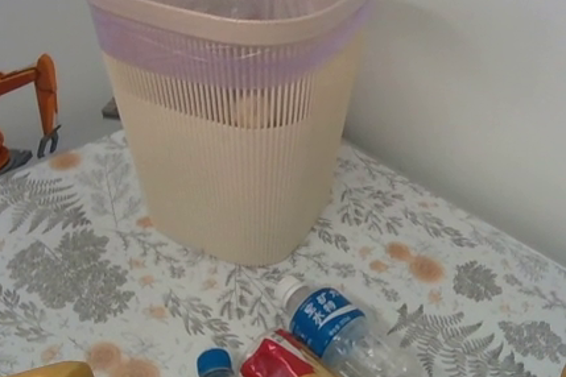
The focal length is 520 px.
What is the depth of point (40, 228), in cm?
61.6
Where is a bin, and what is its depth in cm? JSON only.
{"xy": [231, 50], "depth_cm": 39.6}
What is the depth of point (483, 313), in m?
0.578
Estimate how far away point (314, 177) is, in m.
0.560
